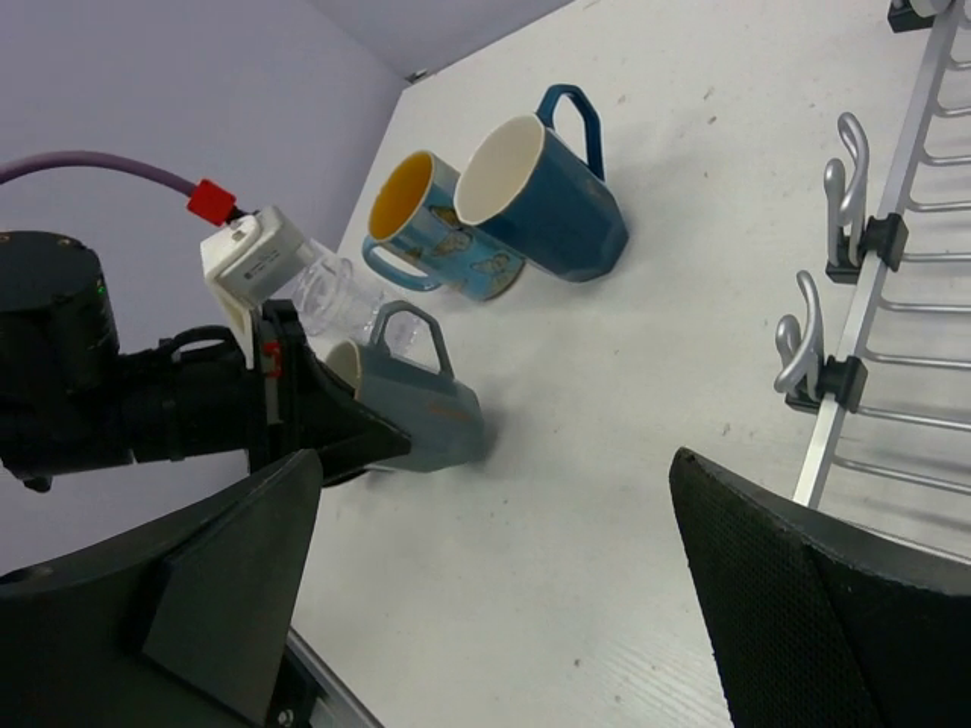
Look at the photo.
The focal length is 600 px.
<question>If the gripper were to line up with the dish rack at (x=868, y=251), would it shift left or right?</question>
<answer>right</answer>
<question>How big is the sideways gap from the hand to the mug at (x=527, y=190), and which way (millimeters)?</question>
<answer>right: 19mm</answer>
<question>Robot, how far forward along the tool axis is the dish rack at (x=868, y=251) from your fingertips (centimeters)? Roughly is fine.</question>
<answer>11cm</answer>
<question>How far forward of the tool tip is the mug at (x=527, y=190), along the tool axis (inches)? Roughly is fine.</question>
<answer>9in</answer>
